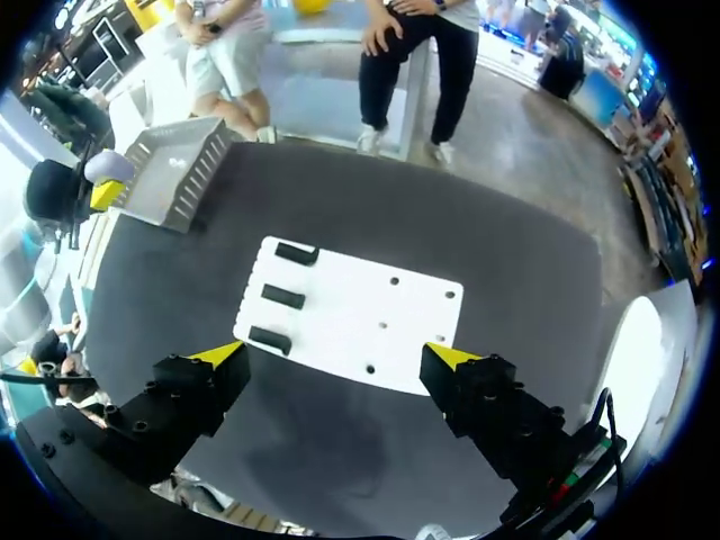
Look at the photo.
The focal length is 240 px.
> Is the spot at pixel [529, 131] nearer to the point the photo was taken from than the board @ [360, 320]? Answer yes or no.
no
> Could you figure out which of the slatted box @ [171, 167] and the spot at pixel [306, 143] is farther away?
the spot at pixel [306, 143]
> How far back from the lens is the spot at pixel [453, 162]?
roughly 115.5 cm
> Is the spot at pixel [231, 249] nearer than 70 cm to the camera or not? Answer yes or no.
yes
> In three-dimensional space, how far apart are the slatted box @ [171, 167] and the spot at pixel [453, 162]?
roughly 130.2 cm
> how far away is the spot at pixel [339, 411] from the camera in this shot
roughly 27.5 cm
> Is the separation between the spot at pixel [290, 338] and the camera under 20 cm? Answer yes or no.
no
